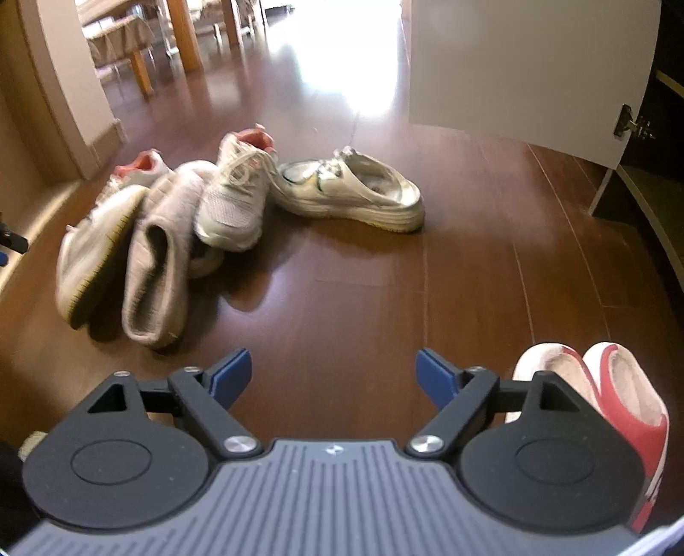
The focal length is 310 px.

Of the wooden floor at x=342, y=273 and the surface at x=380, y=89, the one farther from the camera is the surface at x=380, y=89.
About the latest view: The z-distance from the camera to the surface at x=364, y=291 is 40.5 centimetres.
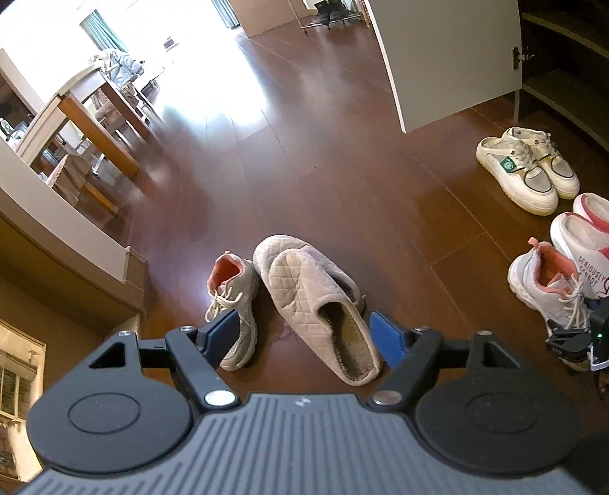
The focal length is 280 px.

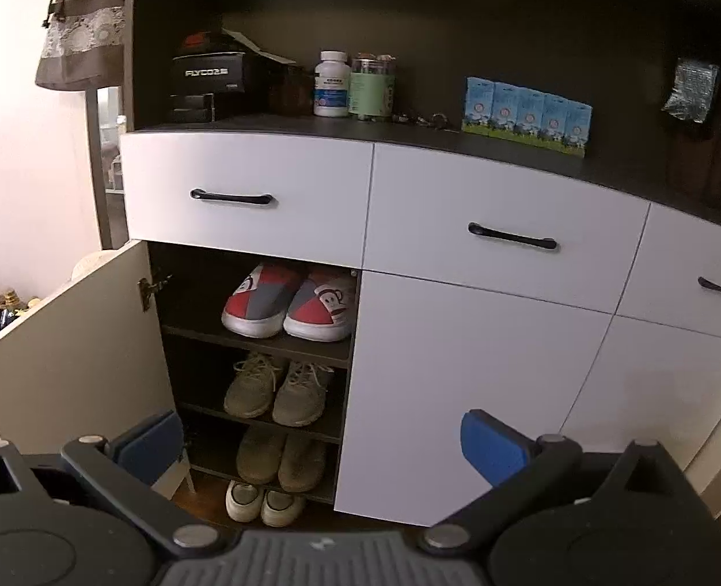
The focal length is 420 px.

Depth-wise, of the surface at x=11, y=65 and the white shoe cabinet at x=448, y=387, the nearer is the white shoe cabinet at x=448, y=387.
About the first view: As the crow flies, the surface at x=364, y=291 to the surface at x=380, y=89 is 75.6 centimetres.
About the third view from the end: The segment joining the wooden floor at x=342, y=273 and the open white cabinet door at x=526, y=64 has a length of 41.1 centimetres.
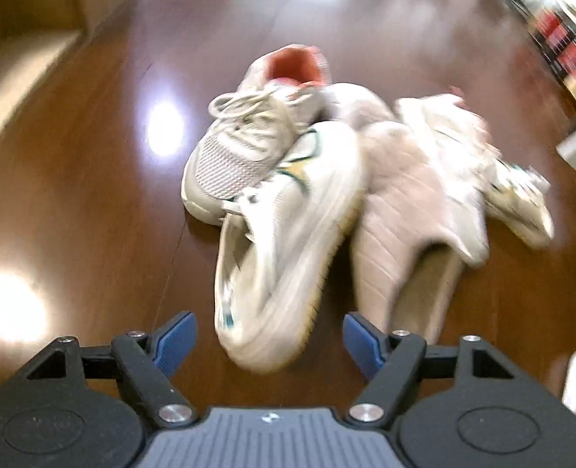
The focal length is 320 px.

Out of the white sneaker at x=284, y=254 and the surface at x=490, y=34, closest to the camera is the white sneaker at x=284, y=254.
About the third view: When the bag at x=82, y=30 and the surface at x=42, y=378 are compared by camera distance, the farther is the bag at x=82, y=30.
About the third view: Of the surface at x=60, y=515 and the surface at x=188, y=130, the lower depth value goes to the surface at x=60, y=515.
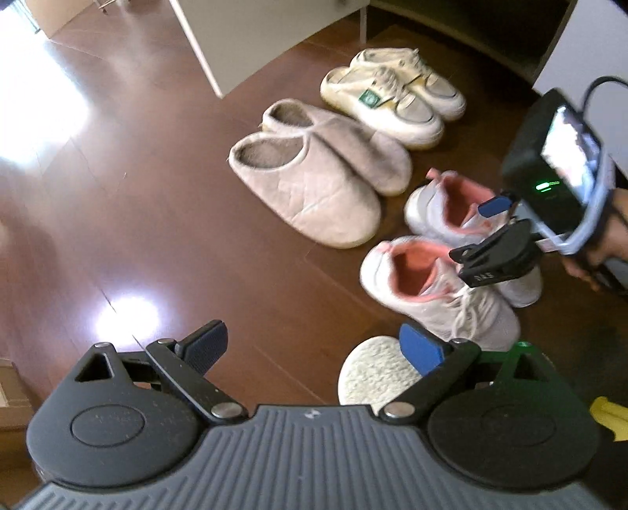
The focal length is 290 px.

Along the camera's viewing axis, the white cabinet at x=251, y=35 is 31.1 centimetres out.
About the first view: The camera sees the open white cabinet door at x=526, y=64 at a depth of 31.8 centimetres.
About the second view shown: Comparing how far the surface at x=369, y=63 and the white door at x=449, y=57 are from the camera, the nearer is the white door at x=449, y=57.
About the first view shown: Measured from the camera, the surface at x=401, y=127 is 68.1 centimetres away.
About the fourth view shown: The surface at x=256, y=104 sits 28.8 centimetres from the camera.
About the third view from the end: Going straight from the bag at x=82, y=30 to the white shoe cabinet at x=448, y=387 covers 121.1 centimetres.
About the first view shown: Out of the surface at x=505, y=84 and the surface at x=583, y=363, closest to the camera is the surface at x=583, y=363.
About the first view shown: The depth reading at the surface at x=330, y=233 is 47.1 centimetres.
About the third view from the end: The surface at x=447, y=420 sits 84.5 centimetres from the camera.
